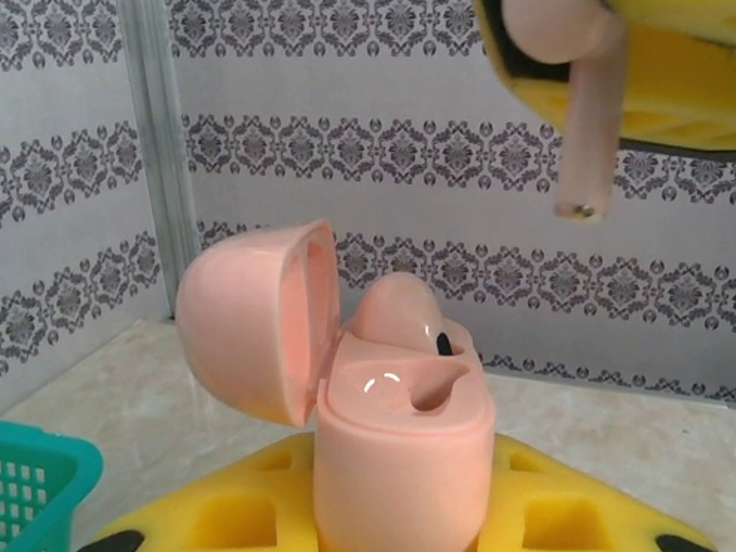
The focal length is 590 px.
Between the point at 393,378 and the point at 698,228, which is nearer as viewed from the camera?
the point at 393,378

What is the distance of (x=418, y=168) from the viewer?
2.045 ft

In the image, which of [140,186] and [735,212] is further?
[140,186]

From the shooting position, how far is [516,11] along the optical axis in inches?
2.33

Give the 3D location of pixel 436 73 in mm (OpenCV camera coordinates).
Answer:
(69, -203, 578)

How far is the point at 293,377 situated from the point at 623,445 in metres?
0.49

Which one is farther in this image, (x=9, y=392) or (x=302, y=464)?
(x=9, y=392)

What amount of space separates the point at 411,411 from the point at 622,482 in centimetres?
44.9

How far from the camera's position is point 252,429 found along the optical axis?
1.736ft

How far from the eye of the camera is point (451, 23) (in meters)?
0.55

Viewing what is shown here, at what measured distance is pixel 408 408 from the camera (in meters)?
0.07

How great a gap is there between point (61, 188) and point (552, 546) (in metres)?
0.64

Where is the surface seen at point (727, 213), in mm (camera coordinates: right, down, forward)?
(340, -59, 533)

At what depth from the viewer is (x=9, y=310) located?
1.852ft

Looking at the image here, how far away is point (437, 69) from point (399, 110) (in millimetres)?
59

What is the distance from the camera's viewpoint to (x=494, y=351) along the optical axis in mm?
675

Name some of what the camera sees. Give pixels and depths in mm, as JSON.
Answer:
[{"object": "pale pink charging case", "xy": [403, 448], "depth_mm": 57}]

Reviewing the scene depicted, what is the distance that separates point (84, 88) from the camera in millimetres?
610
